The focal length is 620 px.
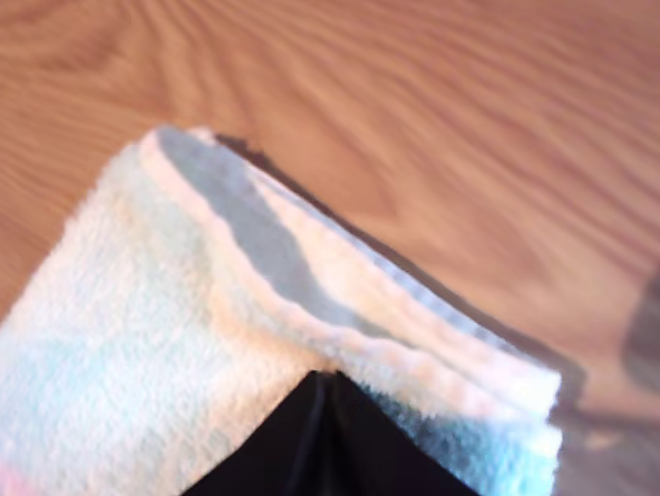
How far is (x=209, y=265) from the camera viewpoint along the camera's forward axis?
0.147m

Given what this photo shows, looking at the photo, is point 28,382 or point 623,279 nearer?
point 623,279

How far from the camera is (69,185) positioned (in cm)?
17.7

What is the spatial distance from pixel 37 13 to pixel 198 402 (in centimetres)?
14.0

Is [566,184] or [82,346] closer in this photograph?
[566,184]

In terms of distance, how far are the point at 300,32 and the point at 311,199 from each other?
0.046 meters

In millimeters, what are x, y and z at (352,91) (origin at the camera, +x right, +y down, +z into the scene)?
(6, -38, 154)

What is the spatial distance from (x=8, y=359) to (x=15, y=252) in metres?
0.033

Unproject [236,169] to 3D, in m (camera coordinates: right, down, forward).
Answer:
(-0.023, -0.020, 0.155)

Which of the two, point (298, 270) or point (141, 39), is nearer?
point (298, 270)

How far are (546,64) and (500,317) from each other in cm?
5.7

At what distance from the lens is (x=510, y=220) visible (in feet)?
0.437

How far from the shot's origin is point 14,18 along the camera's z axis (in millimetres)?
203

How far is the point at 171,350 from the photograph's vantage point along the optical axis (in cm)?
14.6

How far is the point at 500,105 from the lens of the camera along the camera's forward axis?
0.140m

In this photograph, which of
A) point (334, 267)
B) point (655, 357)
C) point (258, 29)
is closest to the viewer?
point (655, 357)

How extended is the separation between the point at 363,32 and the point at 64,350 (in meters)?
0.110

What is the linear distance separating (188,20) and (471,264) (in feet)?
0.351

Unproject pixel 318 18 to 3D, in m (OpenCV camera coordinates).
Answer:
(-0.003, -0.059, 0.163)

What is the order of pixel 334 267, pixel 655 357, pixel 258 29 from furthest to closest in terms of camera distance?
pixel 258 29 > pixel 334 267 > pixel 655 357

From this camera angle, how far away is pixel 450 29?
149 mm

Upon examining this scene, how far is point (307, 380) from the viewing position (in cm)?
12.2

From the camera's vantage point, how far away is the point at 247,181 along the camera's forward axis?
6.03 inches
